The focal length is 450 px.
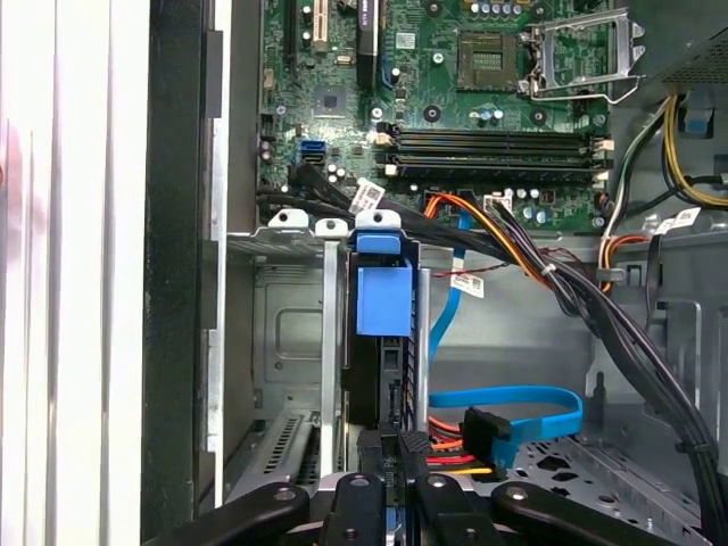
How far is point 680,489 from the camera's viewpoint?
0.787 ft

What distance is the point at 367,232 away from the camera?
174 mm

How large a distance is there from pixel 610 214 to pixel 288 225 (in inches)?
9.71

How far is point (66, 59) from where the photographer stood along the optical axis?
0.33m

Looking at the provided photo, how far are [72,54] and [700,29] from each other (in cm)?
41.1

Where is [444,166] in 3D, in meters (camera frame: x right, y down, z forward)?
(0.052, -0.070, 0.285)

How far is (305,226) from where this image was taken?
0.17m

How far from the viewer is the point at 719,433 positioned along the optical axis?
0.658 feet

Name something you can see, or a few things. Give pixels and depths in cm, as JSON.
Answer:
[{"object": "drive cage", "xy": [286, 330], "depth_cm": 32.5}, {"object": "disk", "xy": [379, 341], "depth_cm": 18.0}, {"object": "motherboard", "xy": [456, 113], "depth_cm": 31.6}]

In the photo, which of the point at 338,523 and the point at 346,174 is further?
the point at 346,174

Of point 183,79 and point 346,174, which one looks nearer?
point 183,79

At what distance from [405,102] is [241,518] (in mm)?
286

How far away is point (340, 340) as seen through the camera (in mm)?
179

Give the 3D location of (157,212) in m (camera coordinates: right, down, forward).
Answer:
(-0.071, -0.023, 0.156)

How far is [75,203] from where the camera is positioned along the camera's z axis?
0.33 metres

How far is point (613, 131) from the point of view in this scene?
32.7 centimetres

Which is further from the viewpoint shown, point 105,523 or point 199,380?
point 105,523

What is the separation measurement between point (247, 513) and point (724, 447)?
0.19 m
